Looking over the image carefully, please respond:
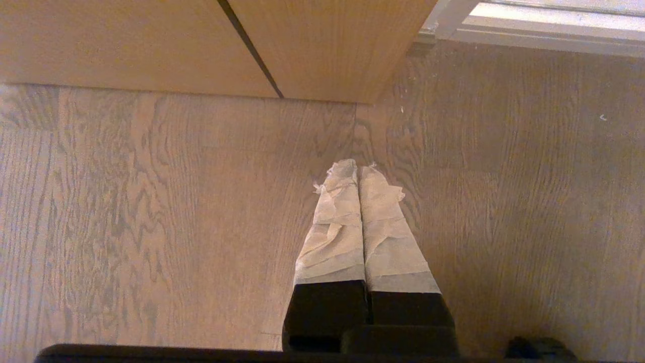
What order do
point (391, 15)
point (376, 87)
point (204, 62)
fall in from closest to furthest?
point (391, 15)
point (204, 62)
point (376, 87)

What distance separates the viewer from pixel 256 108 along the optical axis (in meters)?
0.57

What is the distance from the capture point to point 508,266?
578 millimetres

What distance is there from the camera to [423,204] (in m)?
0.57

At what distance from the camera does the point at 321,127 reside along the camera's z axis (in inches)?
22.52

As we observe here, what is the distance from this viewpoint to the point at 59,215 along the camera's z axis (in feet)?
1.92

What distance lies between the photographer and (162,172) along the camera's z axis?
0.58m

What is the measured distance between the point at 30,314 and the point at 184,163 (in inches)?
15.79

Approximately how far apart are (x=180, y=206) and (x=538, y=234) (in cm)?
63.7

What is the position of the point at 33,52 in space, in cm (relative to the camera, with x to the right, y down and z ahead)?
(-34.6, -16.1, 39.0)

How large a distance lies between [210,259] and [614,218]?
718mm

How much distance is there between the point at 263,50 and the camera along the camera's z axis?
0.34 meters

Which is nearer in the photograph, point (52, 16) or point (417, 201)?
point (52, 16)

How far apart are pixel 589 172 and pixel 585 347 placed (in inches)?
12.35

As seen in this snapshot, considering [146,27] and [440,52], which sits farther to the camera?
[440,52]

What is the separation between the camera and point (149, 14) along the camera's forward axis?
276 millimetres

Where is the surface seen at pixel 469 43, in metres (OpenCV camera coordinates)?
(0.254, -0.248, 0.563)

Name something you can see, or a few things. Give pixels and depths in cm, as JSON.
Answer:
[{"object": "wooden floor", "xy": [150, 212], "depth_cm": 58.3}]
